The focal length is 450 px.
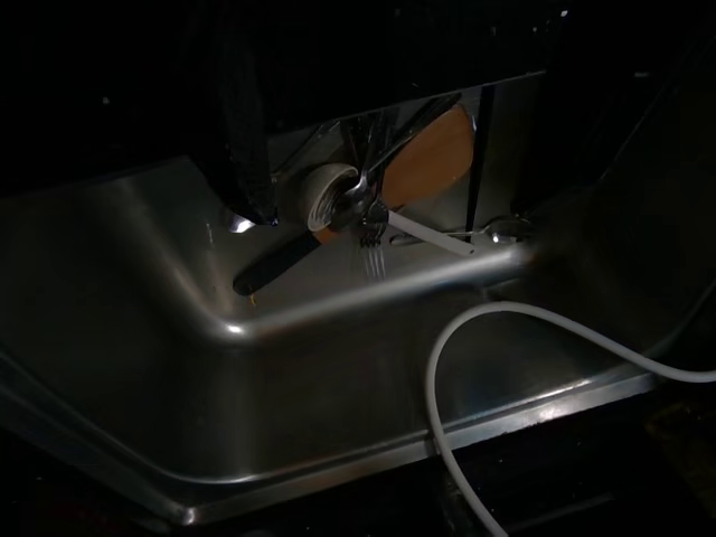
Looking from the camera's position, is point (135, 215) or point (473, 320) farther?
point (473, 320)

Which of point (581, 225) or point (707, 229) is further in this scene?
point (581, 225)

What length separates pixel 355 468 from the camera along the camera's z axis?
42.7 cm

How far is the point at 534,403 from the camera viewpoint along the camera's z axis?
1.460 feet

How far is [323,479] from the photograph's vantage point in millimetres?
425

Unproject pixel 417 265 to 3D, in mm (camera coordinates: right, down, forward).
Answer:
(71, -12, 519)

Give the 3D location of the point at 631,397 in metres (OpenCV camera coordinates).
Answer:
(0.287, 0.127, 0.459)

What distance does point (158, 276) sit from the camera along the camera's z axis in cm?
43.3

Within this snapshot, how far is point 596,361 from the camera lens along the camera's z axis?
0.46 meters

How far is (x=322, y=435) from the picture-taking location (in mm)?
441

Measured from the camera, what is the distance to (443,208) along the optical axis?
48.8 centimetres

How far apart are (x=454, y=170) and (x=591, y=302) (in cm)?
20.4

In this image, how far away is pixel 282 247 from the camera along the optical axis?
0.48 m

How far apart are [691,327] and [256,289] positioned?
1.408 feet

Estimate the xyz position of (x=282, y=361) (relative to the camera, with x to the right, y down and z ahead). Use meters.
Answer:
(-0.084, 0.096, 0.500)

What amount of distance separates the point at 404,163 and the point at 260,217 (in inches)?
13.43

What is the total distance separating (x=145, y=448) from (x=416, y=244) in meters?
0.33

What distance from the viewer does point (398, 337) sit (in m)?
0.50

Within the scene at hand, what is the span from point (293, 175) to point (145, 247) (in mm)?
154

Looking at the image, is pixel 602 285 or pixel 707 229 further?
pixel 602 285

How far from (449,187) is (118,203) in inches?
12.51
